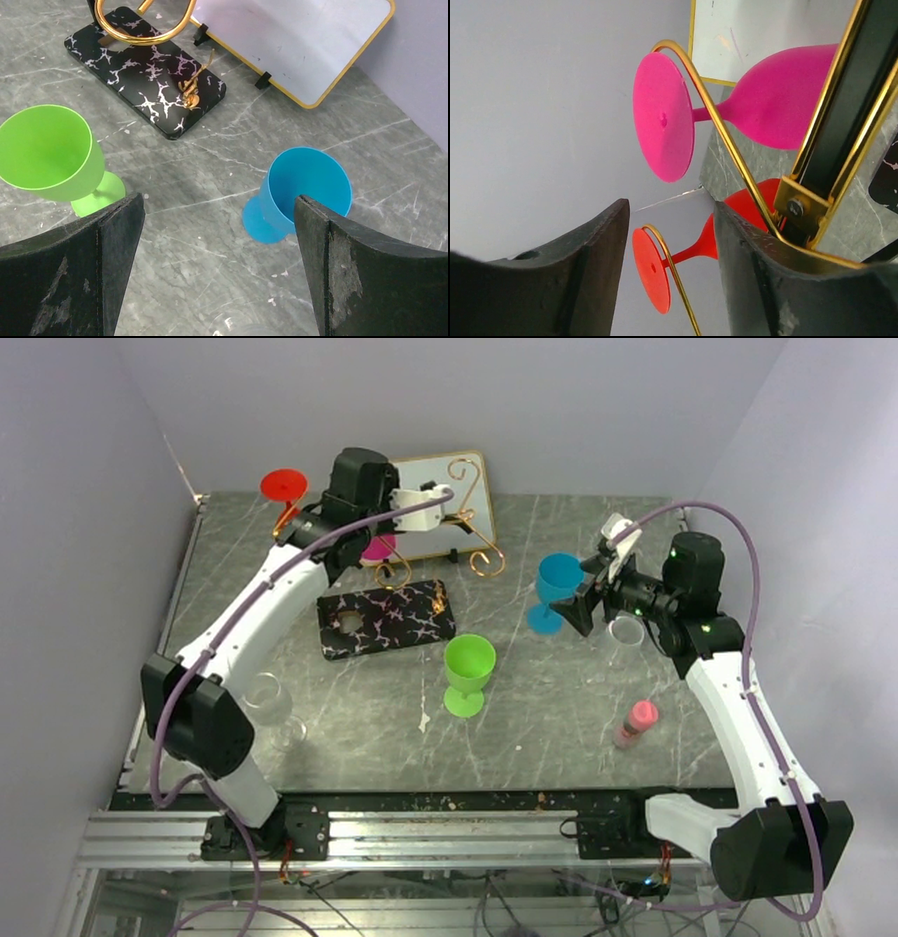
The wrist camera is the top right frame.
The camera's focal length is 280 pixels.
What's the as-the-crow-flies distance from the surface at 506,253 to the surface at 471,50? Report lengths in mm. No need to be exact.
395
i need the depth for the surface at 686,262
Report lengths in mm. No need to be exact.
593
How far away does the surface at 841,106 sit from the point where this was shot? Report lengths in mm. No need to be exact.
80
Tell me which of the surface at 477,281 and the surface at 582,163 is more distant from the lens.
surface at 582,163
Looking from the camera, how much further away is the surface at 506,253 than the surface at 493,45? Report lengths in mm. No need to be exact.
220
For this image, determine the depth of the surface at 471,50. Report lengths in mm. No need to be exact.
316
